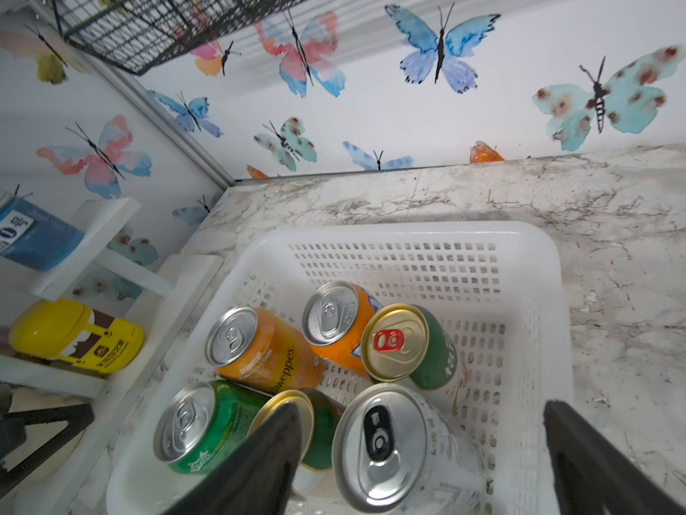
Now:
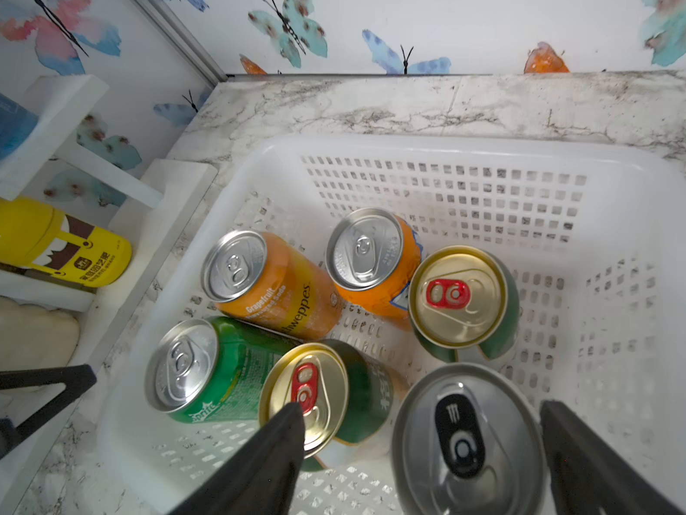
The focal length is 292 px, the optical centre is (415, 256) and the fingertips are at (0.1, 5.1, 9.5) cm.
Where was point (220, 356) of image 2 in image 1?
[216, 411]
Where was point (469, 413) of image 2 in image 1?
[385, 417]
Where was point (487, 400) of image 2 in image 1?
[398, 407]
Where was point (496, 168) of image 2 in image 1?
[432, 243]
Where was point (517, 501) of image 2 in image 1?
[412, 473]
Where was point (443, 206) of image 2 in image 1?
[401, 274]
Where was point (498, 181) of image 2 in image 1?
[436, 252]
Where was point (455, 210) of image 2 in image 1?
[412, 276]
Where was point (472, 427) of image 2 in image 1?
[386, 426]
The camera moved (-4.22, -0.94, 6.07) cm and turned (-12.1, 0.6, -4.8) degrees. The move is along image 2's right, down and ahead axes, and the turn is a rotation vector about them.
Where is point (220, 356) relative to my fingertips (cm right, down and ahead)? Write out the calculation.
In image 1: (216, 411)
Lens distortion: small, but non-square pixels can throw off triangulation
Depth by eye ≈ 18.3 cm
Right of the camera ≈ -12.2 cm
Down from the camera ≈ 5.9 cm
From the fingertips = (right, down, depth) − fingertips = (-12.2, 5.9, 18.3) − (0.1, 5.1, 9.5) = (-12.3, 0.8, 8.8) cm
Would the fingertips close on that exact spot? no
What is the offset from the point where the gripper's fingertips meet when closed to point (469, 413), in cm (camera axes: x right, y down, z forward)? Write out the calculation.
In image 1: (385, 417)
Lens distortion: small
Without the rotation = (385, 417) rotated by (12.1, -0.6, 4.8) degrees = (375, 341)
Shift in x = 375 − 469 = -94 px
Pixels from centre = 375 − 415 = -40 px
Depth = (focal length × move right − pixels from centre × move ahead) ÷ shift = (292 × (-4.22) − (-40) × 6.07) ÷ (-94) = (-1232.24 − (-242.8)) ÷ (-94) = -989.44 ÷ (-94) = 10.5 cm
Right of the camera ≈ 2.0 cm
Down from the camera ≈ 5.3 cm
From the fingertips = (right, down, depth) − fingertips = (2.0, 5.3, 10.5) − (0.1, 5.1, 9.5) = (1.9, 0.2, 1.0) cm
Would the fingertips close on that exact spot? maybe
